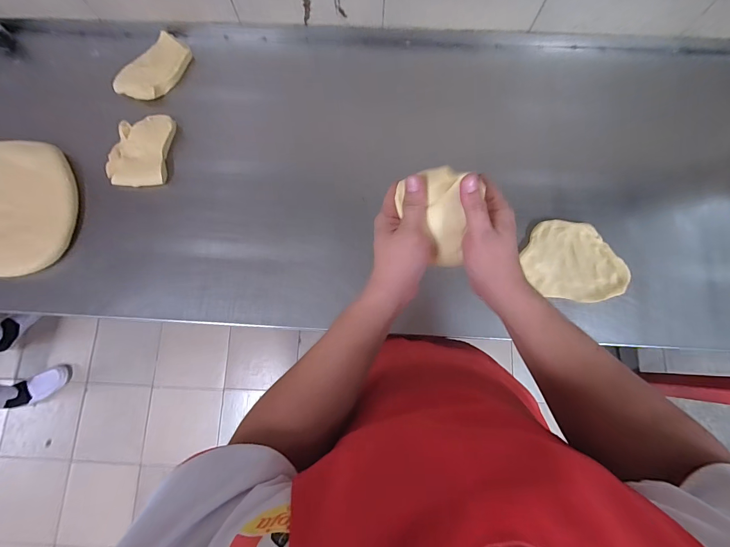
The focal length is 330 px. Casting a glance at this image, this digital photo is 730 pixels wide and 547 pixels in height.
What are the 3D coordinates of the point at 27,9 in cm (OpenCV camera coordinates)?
(-72.4, -56.7, 70.5)

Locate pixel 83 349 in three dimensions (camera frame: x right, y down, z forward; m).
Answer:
(-1.219, 0.327, 1.424)

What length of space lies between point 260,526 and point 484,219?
0.295 meters

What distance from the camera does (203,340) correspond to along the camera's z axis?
1.401m

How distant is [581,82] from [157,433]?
184.8cm

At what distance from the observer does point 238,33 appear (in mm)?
736

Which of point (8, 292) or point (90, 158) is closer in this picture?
point (8, 292)

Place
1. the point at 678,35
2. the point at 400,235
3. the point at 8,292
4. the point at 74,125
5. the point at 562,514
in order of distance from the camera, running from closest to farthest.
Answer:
the point at 562,514, the point at 400,235, the point at 8,292, the point at 678,35, the point at 74,125

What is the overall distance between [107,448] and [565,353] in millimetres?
1849

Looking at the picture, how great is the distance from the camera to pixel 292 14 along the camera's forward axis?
66.8cm

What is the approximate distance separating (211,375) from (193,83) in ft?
3.665

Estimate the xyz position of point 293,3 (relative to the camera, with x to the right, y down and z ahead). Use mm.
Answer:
(-141, -534, 651)

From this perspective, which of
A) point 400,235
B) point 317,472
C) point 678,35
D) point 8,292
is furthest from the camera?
point 678,35

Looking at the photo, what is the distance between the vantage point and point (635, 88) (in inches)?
26.67

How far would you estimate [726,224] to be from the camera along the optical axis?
626 mm

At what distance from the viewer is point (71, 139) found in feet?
2.977

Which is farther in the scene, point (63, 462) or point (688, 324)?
point (63, 462)

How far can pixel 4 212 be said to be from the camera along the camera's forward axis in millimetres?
684

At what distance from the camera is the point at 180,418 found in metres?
1.378

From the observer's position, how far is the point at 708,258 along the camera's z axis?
2.029ft

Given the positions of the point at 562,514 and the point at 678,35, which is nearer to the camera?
the point at 562,514

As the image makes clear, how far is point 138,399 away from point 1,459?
2.064 feet

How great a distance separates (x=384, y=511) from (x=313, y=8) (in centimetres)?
82.2
